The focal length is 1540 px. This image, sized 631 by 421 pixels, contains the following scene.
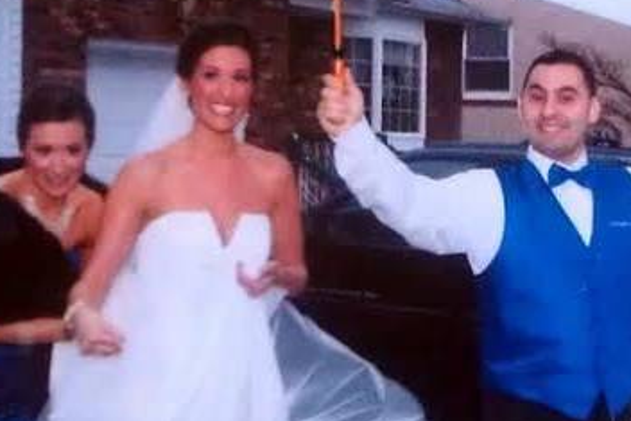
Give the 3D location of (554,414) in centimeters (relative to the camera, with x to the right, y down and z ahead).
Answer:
(60, 52, 385)

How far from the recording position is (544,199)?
395 cm

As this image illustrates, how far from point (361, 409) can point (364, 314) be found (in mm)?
5668

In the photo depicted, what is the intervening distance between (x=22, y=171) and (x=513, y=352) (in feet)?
4.69

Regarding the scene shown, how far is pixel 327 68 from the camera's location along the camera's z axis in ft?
61.9

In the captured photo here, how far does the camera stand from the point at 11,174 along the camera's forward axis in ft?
14.0

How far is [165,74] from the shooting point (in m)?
15.9

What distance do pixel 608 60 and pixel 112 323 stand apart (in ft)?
74.6

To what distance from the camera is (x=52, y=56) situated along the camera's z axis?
14220mm

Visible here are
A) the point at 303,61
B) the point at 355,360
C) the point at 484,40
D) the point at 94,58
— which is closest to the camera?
the point at 355,360

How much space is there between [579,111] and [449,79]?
1792 centimetres

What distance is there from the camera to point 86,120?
4256 mm

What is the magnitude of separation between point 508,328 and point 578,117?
61 cm

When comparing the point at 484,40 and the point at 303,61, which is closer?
the point at 303,61

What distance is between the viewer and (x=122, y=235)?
150 inches

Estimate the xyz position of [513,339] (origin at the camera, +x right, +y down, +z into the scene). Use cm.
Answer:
(50, 33, 389)

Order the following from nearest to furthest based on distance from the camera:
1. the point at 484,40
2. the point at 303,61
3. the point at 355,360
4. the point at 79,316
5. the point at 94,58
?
1. the point at 79,316
2. the point at 355,360
3. the point at 94,58
4. the point at 303,61
5. the point at 484,40

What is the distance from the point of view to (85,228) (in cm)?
426

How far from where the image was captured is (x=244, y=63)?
3.98m

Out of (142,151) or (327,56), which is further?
(327,56)

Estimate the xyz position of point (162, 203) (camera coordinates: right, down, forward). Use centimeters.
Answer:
(-38, -2, 384)

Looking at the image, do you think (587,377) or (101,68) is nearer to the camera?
(587,377)

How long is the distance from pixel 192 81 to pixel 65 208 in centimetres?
57
